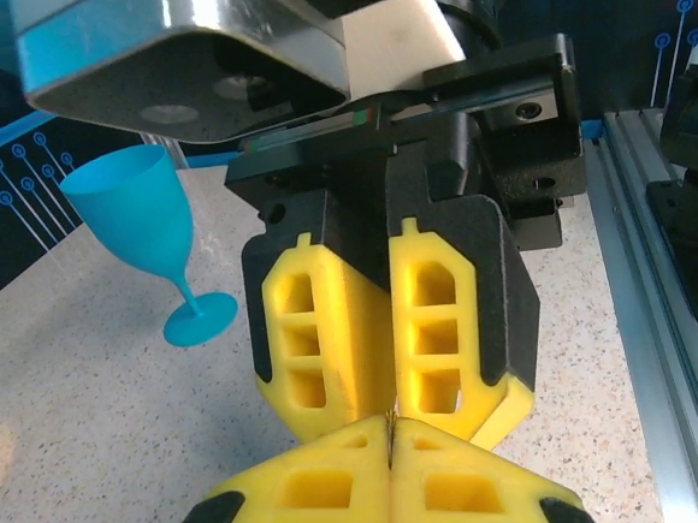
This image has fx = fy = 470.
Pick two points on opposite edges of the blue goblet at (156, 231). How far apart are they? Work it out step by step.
Real size ≈ 18.2 cm
Opposite edges: (103, 156), (224, 328)
Size in pixels = √((224 − 103)² + (328 − 156)²) = 210 px
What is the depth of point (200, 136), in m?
0.095
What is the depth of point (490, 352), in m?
0.096
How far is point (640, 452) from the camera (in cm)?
28.1
